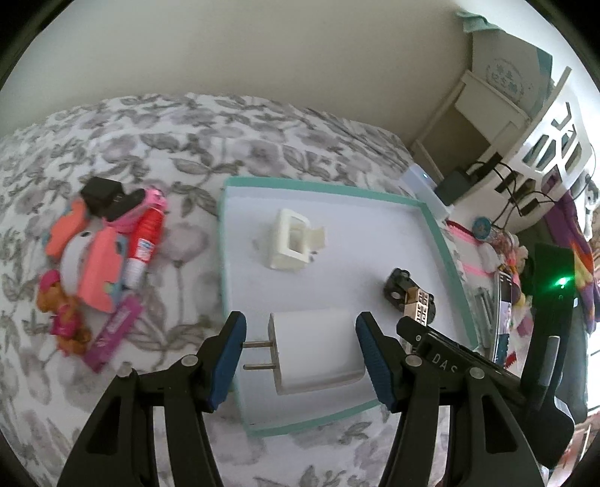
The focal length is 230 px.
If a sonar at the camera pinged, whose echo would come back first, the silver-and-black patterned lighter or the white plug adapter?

The white plug adapter

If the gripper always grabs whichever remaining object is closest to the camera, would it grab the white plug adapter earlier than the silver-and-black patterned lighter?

Yes

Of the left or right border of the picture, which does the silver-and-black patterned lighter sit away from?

Left

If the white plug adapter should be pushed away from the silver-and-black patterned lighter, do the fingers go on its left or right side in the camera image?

Right

